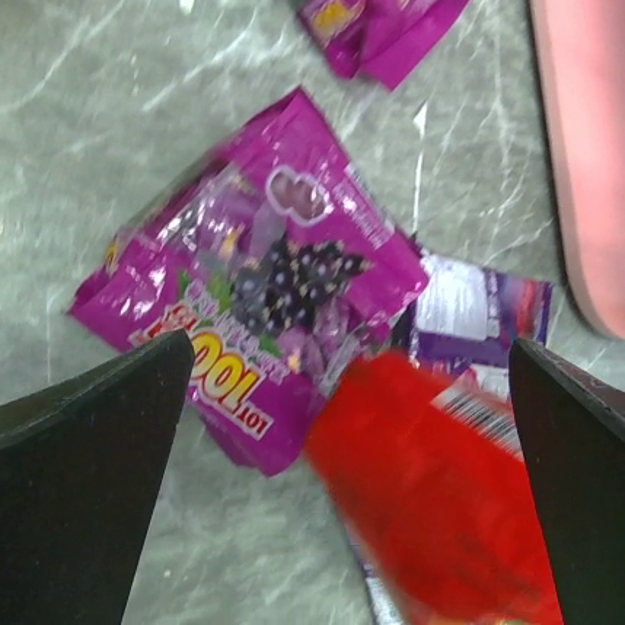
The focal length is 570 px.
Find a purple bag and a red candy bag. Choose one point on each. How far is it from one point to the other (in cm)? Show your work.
Purple bag: pixel (265, 254), depth: about 28.7 cm
Red candy bag: pixel (415, 450), depth: about 22.9 cm
Offset across the image: about 10.8 cm
Depth offset = 28.7 - 22.9 = 5.8 cm
Total distance = sqrt(offset across the image^2 + depth offset^2) = sqrt(10.8^2 + 5.8^2) = 12.3 cm
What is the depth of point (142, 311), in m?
0.246
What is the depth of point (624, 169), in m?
0.526
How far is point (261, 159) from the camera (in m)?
0.276
